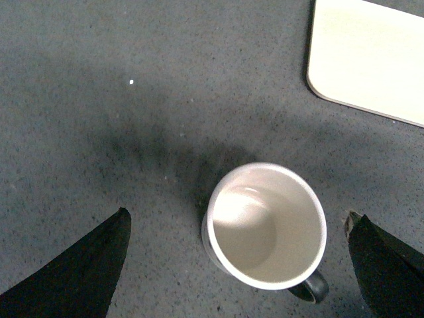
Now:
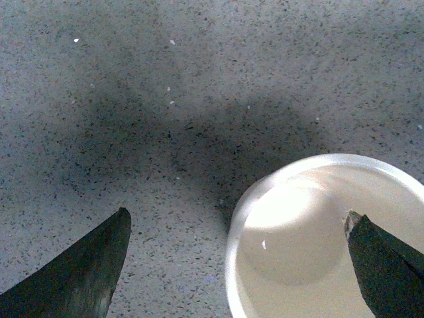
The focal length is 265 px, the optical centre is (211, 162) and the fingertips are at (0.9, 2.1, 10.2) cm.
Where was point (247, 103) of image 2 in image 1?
[229, 146]
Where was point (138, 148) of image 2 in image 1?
[154, 156]
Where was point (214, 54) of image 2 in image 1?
[216, 114]
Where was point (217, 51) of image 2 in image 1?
[218, 113]
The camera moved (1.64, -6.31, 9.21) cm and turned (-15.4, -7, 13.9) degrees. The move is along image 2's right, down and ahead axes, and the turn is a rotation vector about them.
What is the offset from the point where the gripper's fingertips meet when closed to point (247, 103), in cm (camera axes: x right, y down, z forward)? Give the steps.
Match in image 1: (229, 146)
Lens distortion: small
With the camera's turn undone = (229, 146) rotated by (15.4, 7, -13.9) degrees = (250, 63)
Parallax in y = 63 - 103 = -40 px
Pixels from centre = 63 - 162 = -99 px
Depth = (focal length · move down - pixels from centre · move ahead) / parallax = (265 · (-6.31) - (-99) · 9.21) / (-40) = (-1672.15 - (-911.79)) / (-40) = -760.36 / (-40) = 19.0 cm
Right of the camera = (x - centre x) · depth / focal length = (247 - 211) · 19.0 / 265 = 2.6 cm
Down from the camera = (y - centre y) · depth / focal length = (103 - 162) · 19.0 / 265 = -4.2 cm
Offset = (right, down, depth) - fingertips = (2.6, -4.2, 19.0) - (0.9, 2.1, 10.2) = (1.7, -6.3, 8.8) cm
Would the fingertips close on that exact spot? no
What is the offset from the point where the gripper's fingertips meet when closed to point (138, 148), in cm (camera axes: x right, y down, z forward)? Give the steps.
Match in image 1: (154, 156)
Lens distortion: small
With the camera's turn undone = (154, 156) rotated by (15.4, 7, -13.9) degrees = (177, 94)
Parallax in y = 94 - 148 = -54 px
Pixels from centre = 94 - 162 = -68 px
Depth = (focal length · move down - pixels from centre · move ahead) / parallax = (265 · (-6.31) - (-68) · 9.21) / (-54) = (-1672.15 - (-626.28)) / (-54) = -1045.87 / (-54) = 19.4 cm
Right of the camera = (x - centre x) · depth / focal length = (138 - 211) · 19.4 / 265 = -5.3 cm
Down from the camera = (y - centre y) · depth / focal length = (148 - 162) · 19.4 / 265 = -1.0 cm
Offset = (right, down, depth) - fingertips = (-5.3, -1.0, 19.4) - (0.9, 2.1, 10.2) = (-6.2, -3.1, 9.2) cm
Would the fingertips close on that exact spot? no
